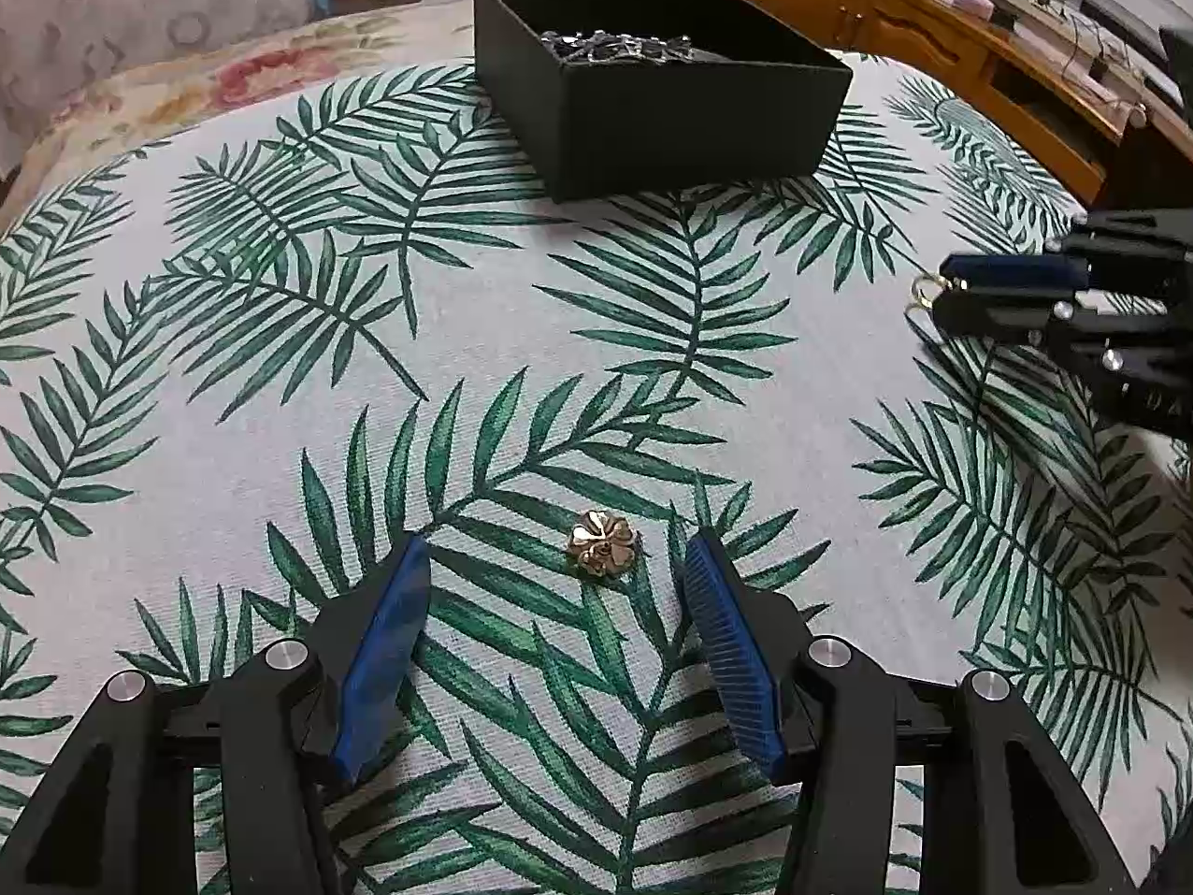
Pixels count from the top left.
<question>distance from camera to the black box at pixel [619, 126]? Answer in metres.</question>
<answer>About 0.179 metres</answer>
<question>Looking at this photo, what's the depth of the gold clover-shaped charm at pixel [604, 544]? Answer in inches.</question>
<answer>About 5.1 inches</answer>
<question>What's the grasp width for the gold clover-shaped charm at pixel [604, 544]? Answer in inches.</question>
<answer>About 0.6 inches</answer>
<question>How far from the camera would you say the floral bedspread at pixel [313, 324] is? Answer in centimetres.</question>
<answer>About 16.5 centimetres</answer>
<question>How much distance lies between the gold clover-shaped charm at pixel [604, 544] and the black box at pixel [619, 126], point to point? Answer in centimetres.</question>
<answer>About 13.5 centimetres</answer>
